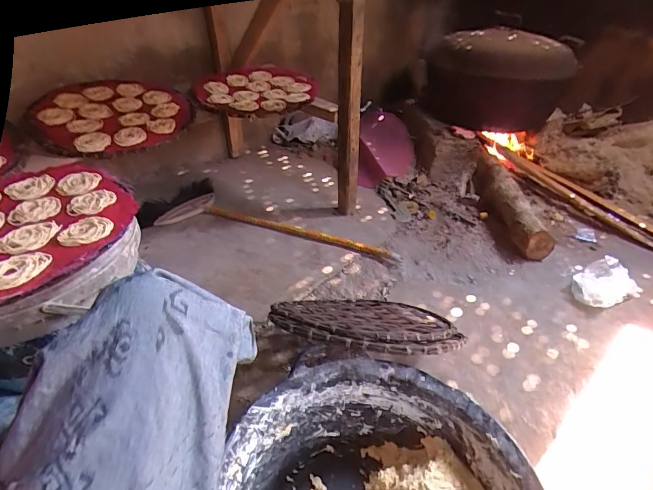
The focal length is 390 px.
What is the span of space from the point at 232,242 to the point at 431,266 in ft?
1.910

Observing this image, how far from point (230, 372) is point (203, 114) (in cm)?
81.1

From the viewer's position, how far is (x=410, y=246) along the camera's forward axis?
1.148m

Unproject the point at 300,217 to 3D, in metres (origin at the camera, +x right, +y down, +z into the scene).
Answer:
(-0.082, -0.087, 1.234)

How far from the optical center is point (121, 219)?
1.781 feet

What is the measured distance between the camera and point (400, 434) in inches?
25.38

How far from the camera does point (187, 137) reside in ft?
4.692

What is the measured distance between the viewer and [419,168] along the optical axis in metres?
1.419

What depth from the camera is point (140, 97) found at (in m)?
0.997

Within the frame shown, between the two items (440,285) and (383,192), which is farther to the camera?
(383,192)

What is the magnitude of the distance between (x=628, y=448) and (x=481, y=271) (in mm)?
481

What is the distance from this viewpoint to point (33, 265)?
1.526 ft

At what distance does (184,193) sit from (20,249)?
3.212 ft

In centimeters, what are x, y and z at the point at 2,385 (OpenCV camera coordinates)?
(-46.3, 20.0, 55.0)

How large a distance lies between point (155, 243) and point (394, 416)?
2.773 feet

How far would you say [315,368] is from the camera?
1.991ft

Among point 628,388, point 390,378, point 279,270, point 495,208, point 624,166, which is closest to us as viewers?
point 390,378

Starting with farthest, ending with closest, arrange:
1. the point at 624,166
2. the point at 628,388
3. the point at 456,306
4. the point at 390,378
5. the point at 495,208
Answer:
1. the point at 624,166
2. the point at 495,208
3. the point at 456,306
4. the point at 628,388
5. the point at 390,378

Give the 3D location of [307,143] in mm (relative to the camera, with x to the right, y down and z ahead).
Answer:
(-79, -425, 1620)

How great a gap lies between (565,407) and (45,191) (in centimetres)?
99.0

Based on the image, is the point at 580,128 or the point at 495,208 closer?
the point at 495,208

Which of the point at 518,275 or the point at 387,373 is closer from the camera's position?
the point at 387,373

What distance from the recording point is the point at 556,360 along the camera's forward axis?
0.816 metres
